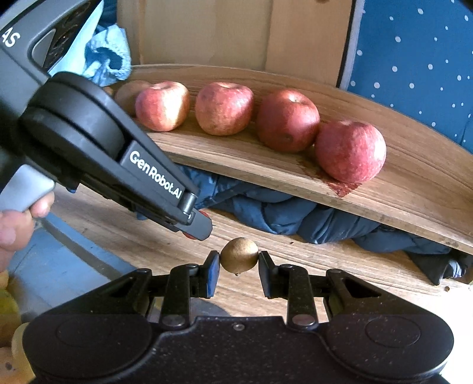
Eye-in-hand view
Teleop here, how wide is the round brown fruit so I can set the jaws?
=> Just about 0.026 metres.
What's the camera depth reading for the round brown fruit?
=> Roughly 0.138 metres from the viewpoint.
